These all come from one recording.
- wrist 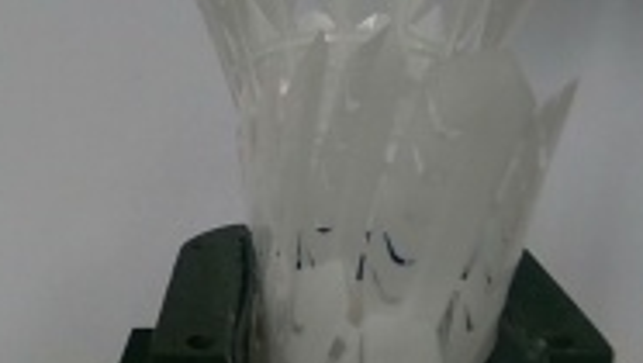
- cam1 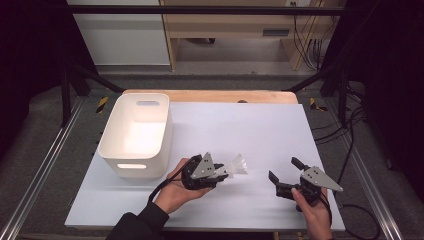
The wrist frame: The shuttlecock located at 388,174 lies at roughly 81mm from the camera.
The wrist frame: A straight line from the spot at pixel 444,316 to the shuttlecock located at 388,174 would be 16mm long.
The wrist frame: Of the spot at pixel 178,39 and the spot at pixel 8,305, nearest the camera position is the spot at pixel 8,305.
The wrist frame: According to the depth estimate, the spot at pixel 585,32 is 276mm from the camera.
